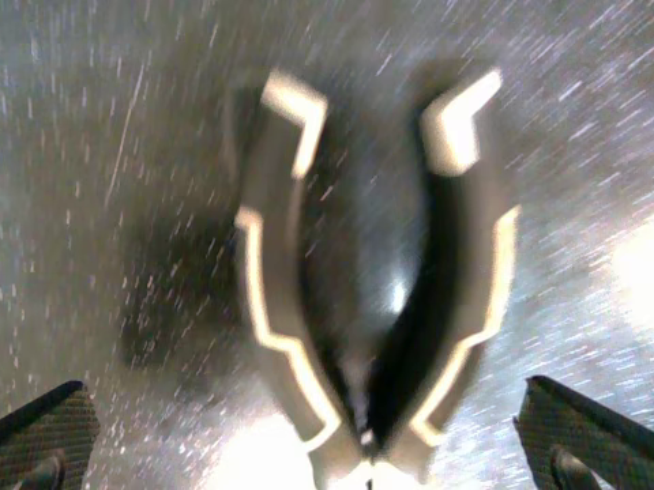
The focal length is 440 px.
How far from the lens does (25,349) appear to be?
103 millimetres

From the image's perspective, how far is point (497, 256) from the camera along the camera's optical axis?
3.67 inches

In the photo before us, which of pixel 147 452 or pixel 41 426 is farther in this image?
pixel 147 452

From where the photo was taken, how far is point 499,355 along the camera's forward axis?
0.12 metres

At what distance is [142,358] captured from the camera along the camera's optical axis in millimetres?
107

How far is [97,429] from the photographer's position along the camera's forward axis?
10.1 centimetres

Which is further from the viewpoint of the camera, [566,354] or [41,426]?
[566,354]

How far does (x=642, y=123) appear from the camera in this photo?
10.5 cm

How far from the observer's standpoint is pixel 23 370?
0.344ft

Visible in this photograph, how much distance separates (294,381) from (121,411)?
1.98 inches

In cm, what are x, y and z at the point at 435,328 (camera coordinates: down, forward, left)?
(1.9, 10.0, -2.4)

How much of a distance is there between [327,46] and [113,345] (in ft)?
0.28

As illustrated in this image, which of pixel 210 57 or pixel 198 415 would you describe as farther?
pixel 198 415

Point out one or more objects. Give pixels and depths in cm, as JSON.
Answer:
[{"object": "pliers", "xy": [462, 259], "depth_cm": 9.5}]

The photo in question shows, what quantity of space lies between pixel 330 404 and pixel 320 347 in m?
0.02

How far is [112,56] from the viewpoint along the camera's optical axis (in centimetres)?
8.9

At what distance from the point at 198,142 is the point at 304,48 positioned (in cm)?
3.0

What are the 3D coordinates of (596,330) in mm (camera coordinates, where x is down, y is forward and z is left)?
(22, 117, -69)
